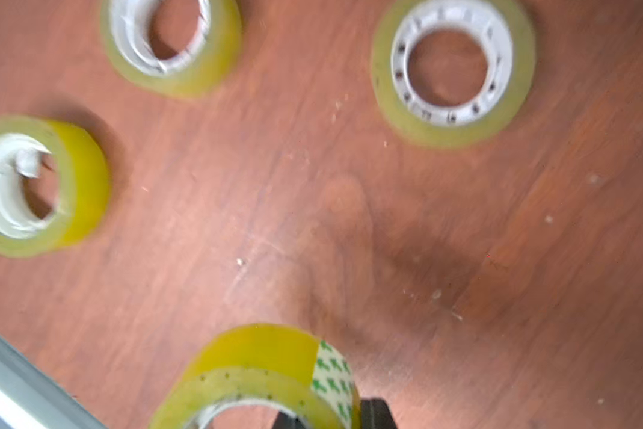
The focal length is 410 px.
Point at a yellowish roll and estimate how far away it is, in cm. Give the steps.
Pixel: (8, 148)
Edge pixels: (35, 118), (35, 254)
Size in pixels = 254 - 118 = 136 px
Actual size ≈ 4.6 cm
Distance from the camera = focal length · actual size / size in pixels = 410 · 4.6 / 136 = 13.9 cm
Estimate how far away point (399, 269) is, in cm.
14.3
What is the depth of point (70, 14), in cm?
15.8
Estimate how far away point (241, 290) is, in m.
0.152
